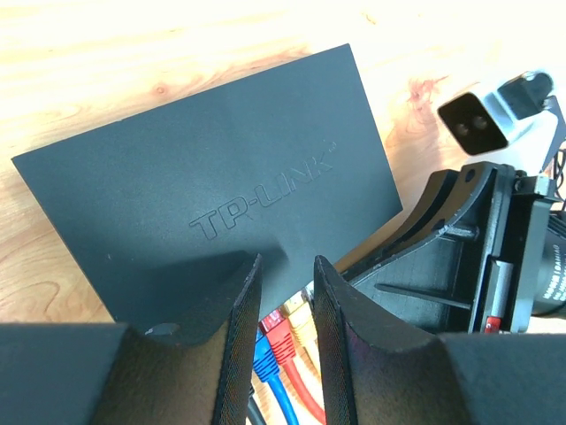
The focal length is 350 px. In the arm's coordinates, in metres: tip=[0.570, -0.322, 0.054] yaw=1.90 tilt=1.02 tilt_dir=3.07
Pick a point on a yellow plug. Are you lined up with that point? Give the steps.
Yellow plug: at (295, 309)
Where the gripper would land if lowered straight down: (274, 260)
Error right in the picture ≈ 0.019 m
Error up in the picture ≈ -0.027 m
Picture right, in the arm's axes = (cos(yaw), sin(yaw)) = (cos(1.90), sin(1.90)) = (-0.323, 0.946)
Picture up, in the arm's axes = (-sin(yaw), cos(yaw)) = (-0.946, -0.323)
Move = error right × picture right + error up × picture up = 0.019 × (-0.323, 0.946) + (-0.027) × (-0.946, -0.323) = (0.019, 0.027) m
Goal = tip + move = (0.570, -0.322) + (0.019, 0.027) = (0.589, -0.295) m
Distance to move = √(0.019² + 0.027²) = 0.033 m
Lined up (within 0.02 m)? 0.033 ≥ 0.02, so no
